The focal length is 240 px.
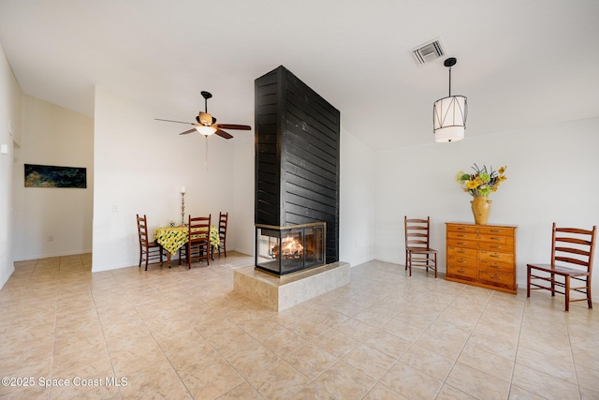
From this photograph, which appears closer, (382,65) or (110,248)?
(382,65)

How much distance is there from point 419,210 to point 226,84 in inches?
168

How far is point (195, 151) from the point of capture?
5.75 meters

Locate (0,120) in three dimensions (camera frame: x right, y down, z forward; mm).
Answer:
(-4156, -1106, 3350)

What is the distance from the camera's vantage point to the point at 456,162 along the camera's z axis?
14.6 feet

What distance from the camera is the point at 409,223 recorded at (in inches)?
200

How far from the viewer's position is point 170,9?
2412 millimetres

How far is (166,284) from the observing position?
150 inches

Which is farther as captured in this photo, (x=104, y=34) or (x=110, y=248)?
(x=110, y=248)

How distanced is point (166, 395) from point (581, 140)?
5602 millimetres

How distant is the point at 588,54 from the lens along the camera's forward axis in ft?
7.59

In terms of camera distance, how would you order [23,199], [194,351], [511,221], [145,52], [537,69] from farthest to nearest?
[23,199] > [511,221] > [145,52] > [537,69] > [194,351]

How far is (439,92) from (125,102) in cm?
553

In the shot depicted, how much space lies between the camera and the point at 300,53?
2814 millimetres

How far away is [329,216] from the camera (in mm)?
3986

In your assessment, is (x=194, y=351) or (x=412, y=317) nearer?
(x=194, y=351)

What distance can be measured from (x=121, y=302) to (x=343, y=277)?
310 centimetres

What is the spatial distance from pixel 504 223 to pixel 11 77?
27.8 feet

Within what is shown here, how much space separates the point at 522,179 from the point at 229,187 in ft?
19.6

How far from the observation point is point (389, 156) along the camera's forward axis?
538 centimetres

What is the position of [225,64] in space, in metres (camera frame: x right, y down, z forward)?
(-0.98, -1.79, 3.19)

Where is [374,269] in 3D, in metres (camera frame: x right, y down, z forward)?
(1.49, 1.37, 4.77)

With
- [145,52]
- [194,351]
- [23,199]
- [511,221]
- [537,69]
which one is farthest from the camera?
[23,199]
